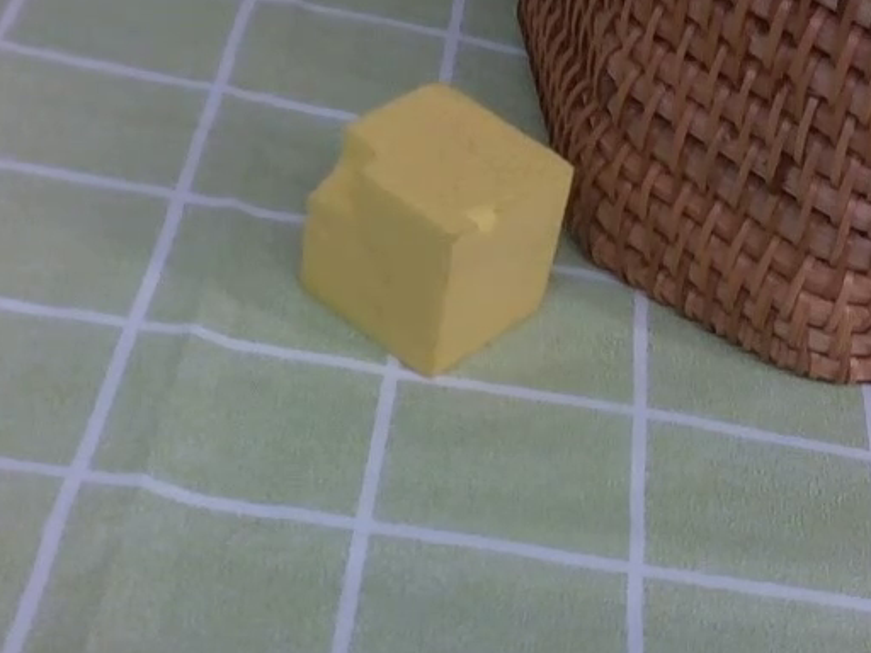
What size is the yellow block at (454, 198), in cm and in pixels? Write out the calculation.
Actual size ≈ 4.8 cm
Edges: (365, 335), (505, 122)
Apparent size = √((505 − 365)² + (335 − 122)²) = 255 px
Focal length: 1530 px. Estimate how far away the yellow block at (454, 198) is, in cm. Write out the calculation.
Distance = focal length × actual size / apparent size = 1530 × 4.8 / 255 = 28.8 cm
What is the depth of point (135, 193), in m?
0.311
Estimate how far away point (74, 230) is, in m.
0.299
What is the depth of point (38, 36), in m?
0.340
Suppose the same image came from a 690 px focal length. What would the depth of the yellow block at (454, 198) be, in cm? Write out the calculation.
Distance = focal length × actual size / apparent size = 690 × 4.8 / 255 = 13.0 cm
